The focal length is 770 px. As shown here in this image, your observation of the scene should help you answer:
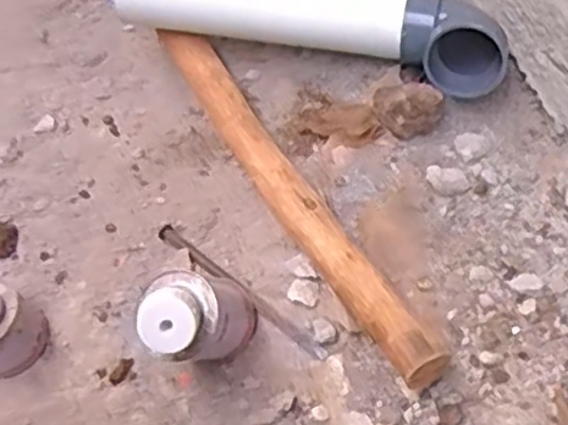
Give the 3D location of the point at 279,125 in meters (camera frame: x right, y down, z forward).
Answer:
(-0.004, -0.082, 0.722)

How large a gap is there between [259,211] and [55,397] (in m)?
0.230

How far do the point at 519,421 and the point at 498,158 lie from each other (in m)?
0.219

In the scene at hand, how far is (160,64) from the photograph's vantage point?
0.800m

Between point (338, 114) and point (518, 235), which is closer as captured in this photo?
point (518, 235)

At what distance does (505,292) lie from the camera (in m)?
0.596

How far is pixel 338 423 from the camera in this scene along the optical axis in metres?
0.590

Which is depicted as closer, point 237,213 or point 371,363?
point 371,363

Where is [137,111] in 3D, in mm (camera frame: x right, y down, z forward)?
(-148, -102, 786)

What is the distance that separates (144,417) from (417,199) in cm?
28.4

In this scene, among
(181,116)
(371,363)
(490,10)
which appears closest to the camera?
(371,363)

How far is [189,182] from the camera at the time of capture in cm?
72.9

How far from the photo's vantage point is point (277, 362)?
24.36 inches

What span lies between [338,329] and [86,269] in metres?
0.249

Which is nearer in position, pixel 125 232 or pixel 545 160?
pixel 545 160

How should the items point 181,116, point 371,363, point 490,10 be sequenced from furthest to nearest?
point 181,116 > point 490,10 > point 371,363

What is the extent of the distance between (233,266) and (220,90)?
0.161 m

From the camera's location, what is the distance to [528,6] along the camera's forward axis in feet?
1.971

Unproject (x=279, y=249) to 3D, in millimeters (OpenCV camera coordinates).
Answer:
(-4, 32, 667)

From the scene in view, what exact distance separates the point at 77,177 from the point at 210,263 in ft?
0.600

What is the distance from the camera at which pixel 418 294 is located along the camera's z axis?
0.606 metres

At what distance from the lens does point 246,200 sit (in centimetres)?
69.1

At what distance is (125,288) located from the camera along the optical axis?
0.695m
